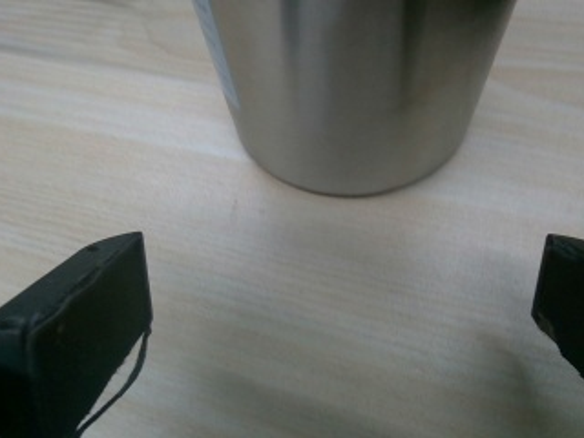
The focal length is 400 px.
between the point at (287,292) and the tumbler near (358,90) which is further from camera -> I think the point at (287,292).
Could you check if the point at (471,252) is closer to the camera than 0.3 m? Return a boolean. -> true
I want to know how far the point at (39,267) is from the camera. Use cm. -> Close to 12.9 cm.
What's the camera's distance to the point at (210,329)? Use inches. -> It's roughly 4.4 in from the lens.
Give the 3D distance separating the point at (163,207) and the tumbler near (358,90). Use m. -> Approximately 0.078 m.
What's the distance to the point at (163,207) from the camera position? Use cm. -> It's roughly 13.6 cm from the lens.
